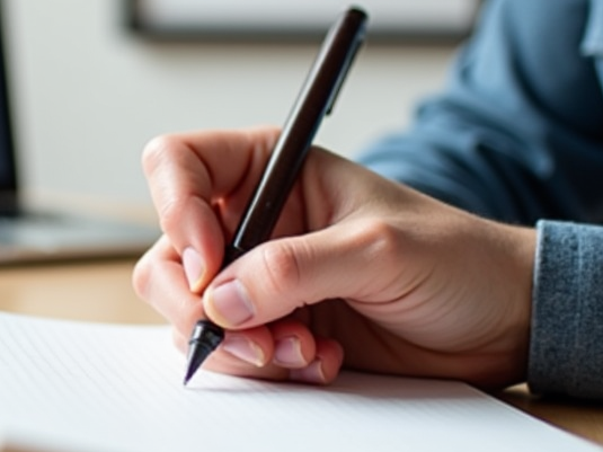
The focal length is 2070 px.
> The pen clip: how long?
Roughly 40 mm
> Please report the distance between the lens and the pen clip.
Roughly 834 mm
